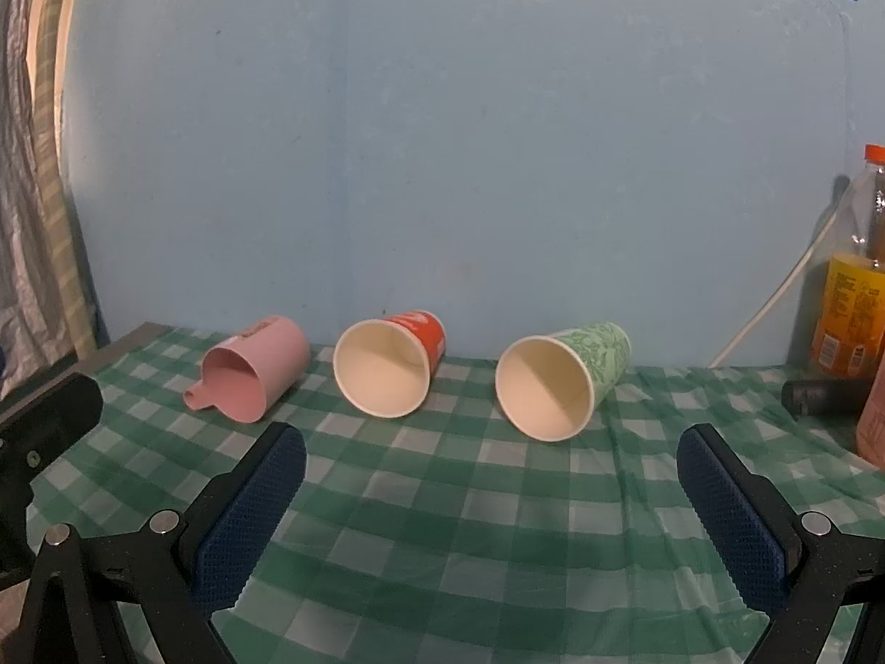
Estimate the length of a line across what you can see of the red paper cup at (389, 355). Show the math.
True span ~ 8.6 cm
Endpoints: (382, 318), (401, 417)
Span in pixels = sqrt((401 - 382)**2 + (417 - 318)**2) = 101 px
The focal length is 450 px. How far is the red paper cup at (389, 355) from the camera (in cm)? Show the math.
Depth = focal length * true span / span in pixels = 450 * 8.6 / 101 = 38.3 cm
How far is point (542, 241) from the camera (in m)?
0.432
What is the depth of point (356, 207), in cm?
43.8
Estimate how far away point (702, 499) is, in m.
0.088
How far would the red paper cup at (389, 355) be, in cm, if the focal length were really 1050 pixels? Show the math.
Depth = focal length * true span / span in pixels = 1050 * 8.6 / 101 = 89.4 cm
